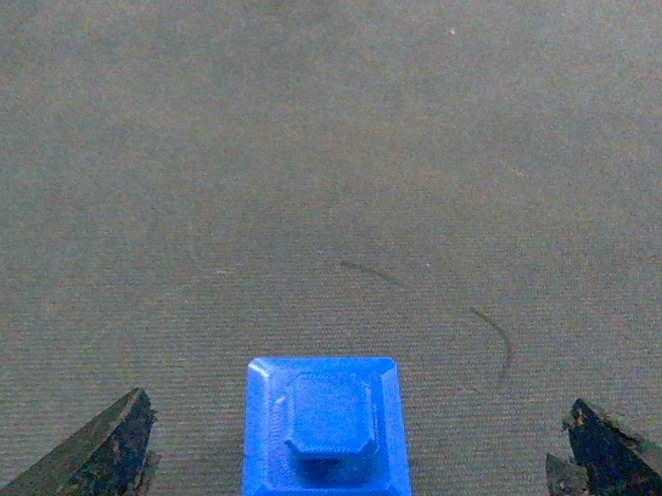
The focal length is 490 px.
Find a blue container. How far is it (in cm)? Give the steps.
Position in the image: (326, 462)
Edges: (245, 447), (405, 447)
Apparent size = 405 - 245 = 160 px
True size ≈ 4.4 cm
Distance from the camera = focal length * true size / apparent size = 490 * 4.4 / 160 = 13.5 cm
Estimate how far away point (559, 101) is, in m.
0.361
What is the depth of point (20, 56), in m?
0.359
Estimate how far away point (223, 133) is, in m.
0.319
